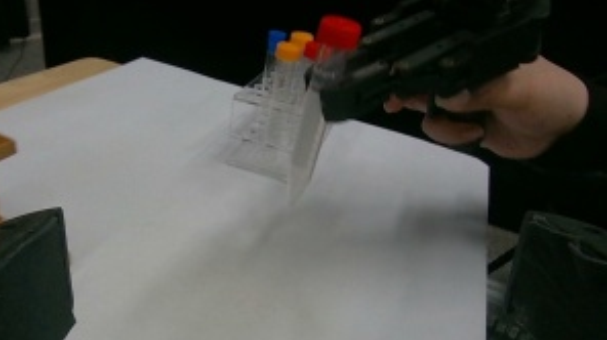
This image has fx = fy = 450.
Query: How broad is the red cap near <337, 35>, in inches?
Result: Around 0.9in, I'd say.
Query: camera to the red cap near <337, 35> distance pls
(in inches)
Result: Somewhere near 9.7in.
